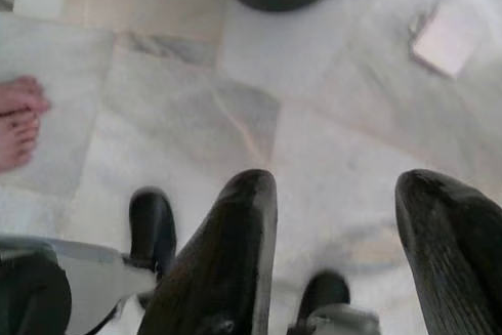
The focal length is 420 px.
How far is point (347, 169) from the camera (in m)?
0.69
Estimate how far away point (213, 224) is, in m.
0.07
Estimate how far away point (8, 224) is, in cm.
73.6
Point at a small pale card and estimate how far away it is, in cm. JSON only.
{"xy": [448, 36], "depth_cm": 70.2}
